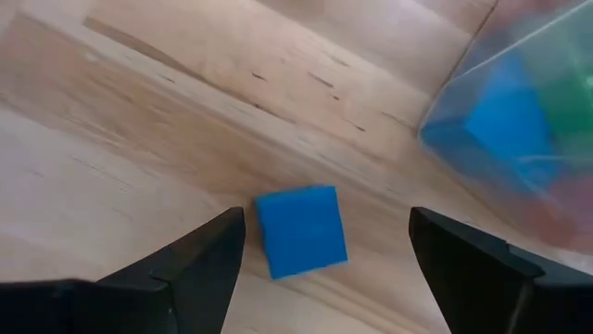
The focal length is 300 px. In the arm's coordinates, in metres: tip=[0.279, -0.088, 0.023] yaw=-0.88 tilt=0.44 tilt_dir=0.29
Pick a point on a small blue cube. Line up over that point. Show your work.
Small blue cube: pixel (299, 211)
Where the gripper would land: (327, 216)
Gap right in the image ≈ -0.011 m
Gap up in the image ≈ 0.003 m
Image right, in the arm's axes = (cos(yaw), sin(yaw)) = (cos(-0.88), sin(-0.88)) = (0.637, -0.771)
Image up, in the arm's axes = (-sin(yaw), cos(yaw)) = (0.771, 0.637)
Move = gap right × image right + gap up × image up = -0.011 × (0.637, -0.771) + 0.003 × (0.771, 0.637) = (-0.005, 0.010) m
New position = tip + move = (0.279, -0.088) + (-0.005, 0.010) = (0.274, -0.078) m
Length of the move = √((-0.005)² + 0.010²) = 0.011 m
Lined up before the move (within 0.02 m)? 0.011 < 0.02, so yes
